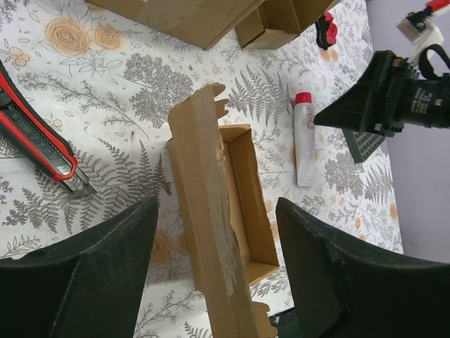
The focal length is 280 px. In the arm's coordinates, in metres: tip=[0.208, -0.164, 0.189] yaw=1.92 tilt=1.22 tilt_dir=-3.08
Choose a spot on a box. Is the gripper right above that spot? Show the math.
Box: pixel (227, 228)
Where the gripper would land: (114, 220)
Gap right in the image ≈ 0.017 m
Gap up in the image ≈ -0.012 m
Image right, in the arm's axes = (cos(yaw), sin(yaw)) = (cos(1.92), sin(1.92)) = (-0.342, 0.940)
Image up, in the arm's axes = (-sin(yaw), cos(yaw)) = (-0.940, -0.342)
Move = gap right · image right + gap up · image up = 0.017 · (-0.342, 0.940) + (-0.012) · (-0.940, -0.342) = (0.005, 0.020) m
Target = tip + move = (0.208, -0.164) + (0.005, 0.020) = (0.213, -0.144) m
Length of the move = √(0.005² + 0.020²) = 0.021 m
Lined up (within 0.02 m)? 0.021 ≥ 0.02, so no
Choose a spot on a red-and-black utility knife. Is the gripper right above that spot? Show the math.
Red-and-black utility knife: pixel (24, 128)
Where the gripper would land: (114, 220)
Gap right in the image ≈ -0.088 m
Gap up in the image ≈ 0.072 m
Image right, in the arm's axes = (cos(yaw), sin(yaw)) = (cos(1.92), sin(1.92)) = (-0.342, 0.940)
Image up, in the arm's axes = (-sin(yaw), cos(yaw)) = (-0.940, -0.342)
Move = gap right · image right + gap up · image up = -0.088 · (-0.342, 0.940) + 0.072 · (-0.940, -0.342) = (-0.038, -0.107) m
Target = tip + move = (0.208, -0.164) + (-0.038, -0.107) = (0.170, -0.271) m
Length of the move = √((-0.038)² + (-0.107)²) = 0.114 m
Lined up (within 0.02 m)? 0.114 ≥ 0.02, so no
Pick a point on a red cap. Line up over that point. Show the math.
Red cap: pixel (302, 98)
Where the gripper would land: (114, 220)
Gap right in the image ≈ 0.280 m
Gap up in the image ≈ 0.215 m
Image right, in the arm's axes = (cos(yaw), sin(yaw)) = (cos(1.92), sin(1.92)) = (-0.342, 0.940)
Image up, in the arm's axes = (-sin(yaw), cos(yaw)) = (-0.940, -0.342)
Move = gap right · image right + gap up · image up = 0.280 · (-0.342, 0.940) + 0.215 · (-0.940, -0.342) = (-0.298, 0.190) m
Target = tip + move = (0.208, -0.164) + (-0.298, 0.190) = (-0.090, 0.026) m
Length of the move = √((-0.298)² + 0.190²) = 0.353 m
Lined up before moving (within 0.02 m)? 0.353 ≥ 0.02, so no
